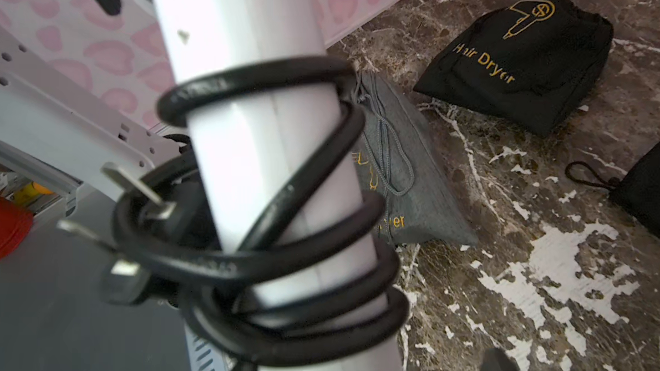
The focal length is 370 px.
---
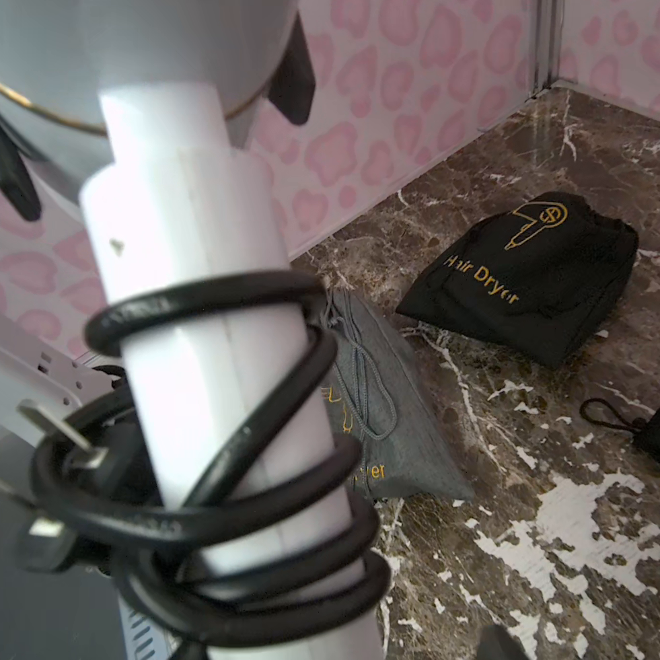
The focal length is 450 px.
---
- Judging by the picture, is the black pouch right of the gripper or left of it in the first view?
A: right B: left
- A
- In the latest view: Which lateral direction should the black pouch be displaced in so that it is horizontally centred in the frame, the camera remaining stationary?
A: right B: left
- B
